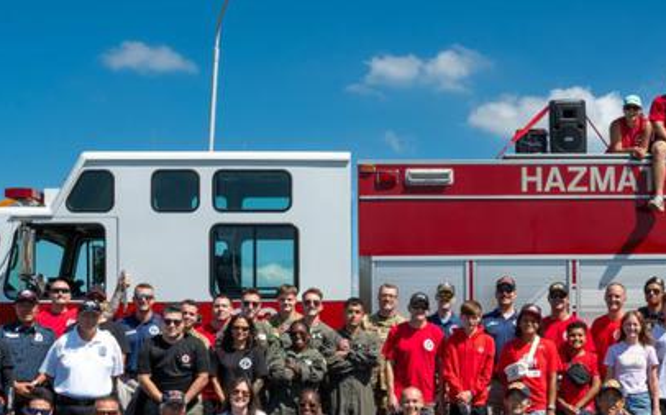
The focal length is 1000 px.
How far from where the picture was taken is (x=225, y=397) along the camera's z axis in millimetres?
9288

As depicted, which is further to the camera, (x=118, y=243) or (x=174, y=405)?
(x=118, y=243)

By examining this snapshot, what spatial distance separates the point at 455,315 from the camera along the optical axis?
10.6 metres

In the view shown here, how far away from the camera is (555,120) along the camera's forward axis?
11.4m

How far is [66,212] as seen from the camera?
1118 cm

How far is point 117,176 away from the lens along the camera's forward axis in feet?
36.6

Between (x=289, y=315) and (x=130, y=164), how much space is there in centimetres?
255

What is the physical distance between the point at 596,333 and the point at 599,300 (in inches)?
32.5

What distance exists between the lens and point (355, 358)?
30.7 ft

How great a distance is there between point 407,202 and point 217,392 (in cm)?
307

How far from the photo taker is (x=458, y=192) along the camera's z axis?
10.9m

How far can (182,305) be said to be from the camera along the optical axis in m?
9.42

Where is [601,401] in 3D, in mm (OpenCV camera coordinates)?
(2259, 1627, 8163)

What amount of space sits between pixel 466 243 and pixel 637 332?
237cm

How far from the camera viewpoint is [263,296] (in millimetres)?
10914

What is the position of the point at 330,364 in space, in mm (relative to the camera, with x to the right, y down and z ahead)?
(-23, 1490, 9385)

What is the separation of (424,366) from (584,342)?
1.57 metres

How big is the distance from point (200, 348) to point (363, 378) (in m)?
1.55

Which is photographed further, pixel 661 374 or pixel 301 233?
pixel 301 233

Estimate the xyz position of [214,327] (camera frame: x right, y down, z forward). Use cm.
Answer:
(-122, 125, 1041)

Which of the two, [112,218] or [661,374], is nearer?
[661,374]
